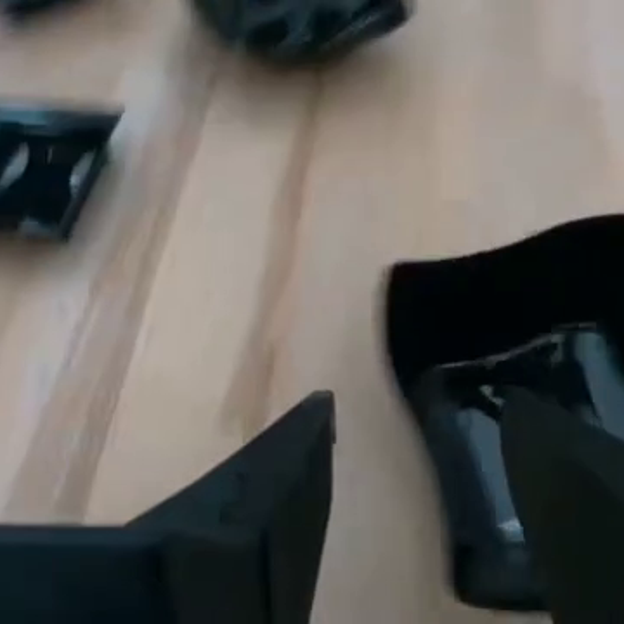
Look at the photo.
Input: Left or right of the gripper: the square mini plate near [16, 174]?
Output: left
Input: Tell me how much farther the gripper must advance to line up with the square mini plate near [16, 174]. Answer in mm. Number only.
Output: 119
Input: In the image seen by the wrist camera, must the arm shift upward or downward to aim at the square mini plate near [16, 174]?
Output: up
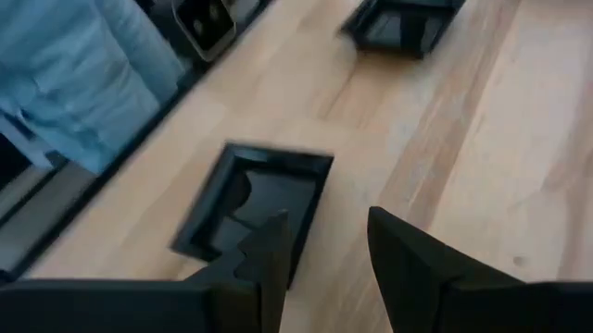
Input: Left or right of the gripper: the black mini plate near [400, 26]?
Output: right
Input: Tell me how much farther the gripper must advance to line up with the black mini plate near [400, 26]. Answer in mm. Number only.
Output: 112
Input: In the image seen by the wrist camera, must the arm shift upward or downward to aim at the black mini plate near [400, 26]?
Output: up
